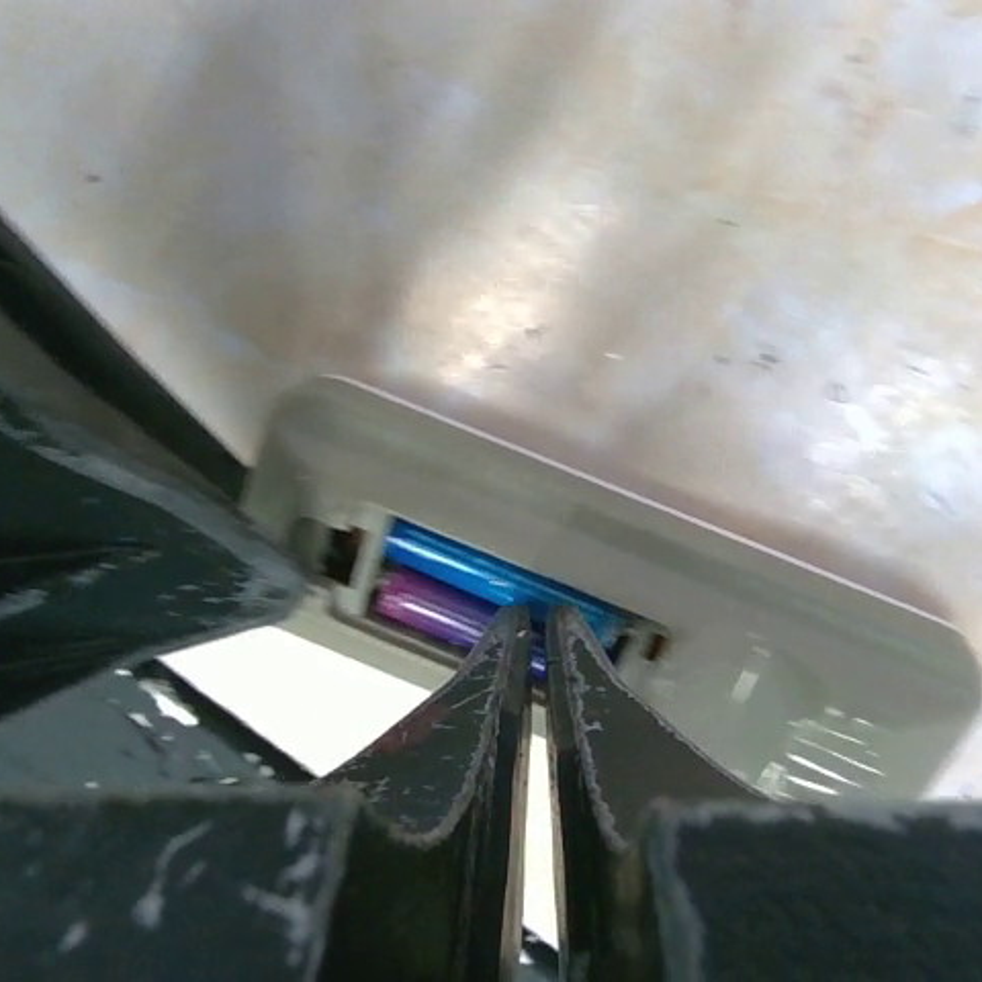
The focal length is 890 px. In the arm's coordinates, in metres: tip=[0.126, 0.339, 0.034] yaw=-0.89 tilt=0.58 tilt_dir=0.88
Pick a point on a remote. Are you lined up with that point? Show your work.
Remote: at (760, 655)
Going straight down, the gripper lands at: (556, 571)
Error right in the image ≈ 0.037 m
Error up in the image ≈ -0.005 m
Image right, in the arm's axes = (cos(yaw), sin(yaw)) = (cos(-0.89), sin(-0.89)) = (0.629, -0.777)
Image up, in the arm's axes = (-sin(yaw), cos(yaw)) = (0.777, 0.629)
Move = error right · image right + error up · image up = 0.037 · (0.629, -0.777) + (-0.005) · (0.777, 0.629) = (0.019, -0.032) m
Goal = tip + move = (0.126, 0.339) + (0.019, -0.032) = (0.145, 0.307) m
Length of the move = √(0.019² + (-0.032)²) = 0.037 m
Lined up (within 0.02 m)? 0.037 ≥ 0.02, so no
